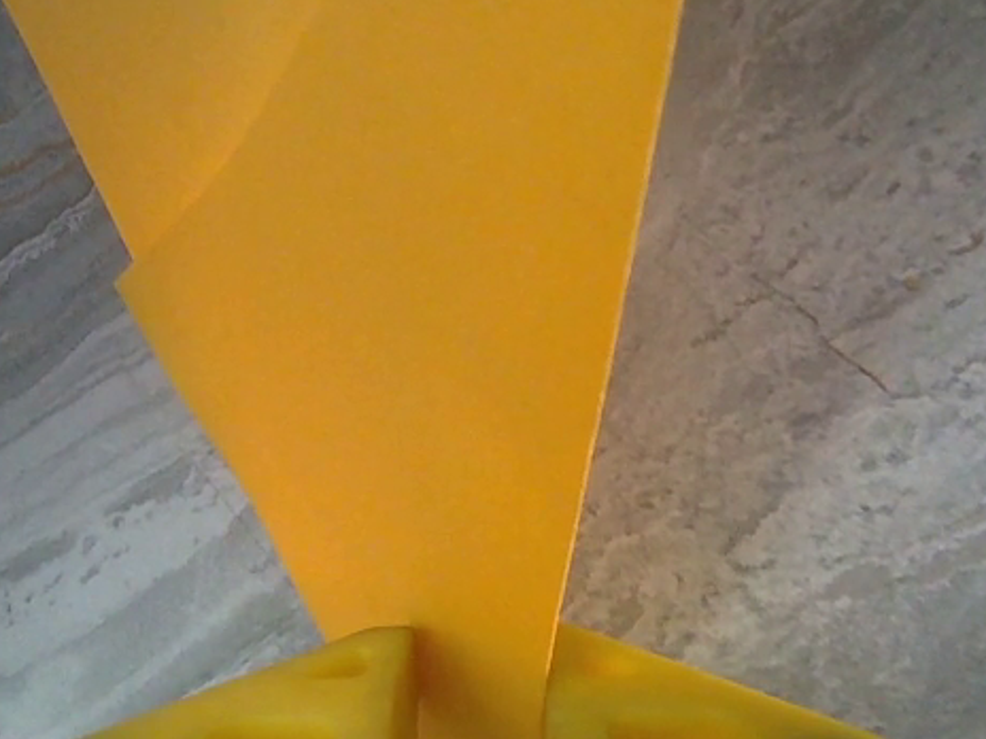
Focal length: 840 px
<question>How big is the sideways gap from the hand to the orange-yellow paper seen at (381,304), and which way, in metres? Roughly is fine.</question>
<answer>0.01 metres left</answer>
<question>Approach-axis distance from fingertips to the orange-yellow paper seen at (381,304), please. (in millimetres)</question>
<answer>~22 millimetres</answer>
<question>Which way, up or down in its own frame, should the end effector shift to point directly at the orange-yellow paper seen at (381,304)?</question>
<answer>up</answer>
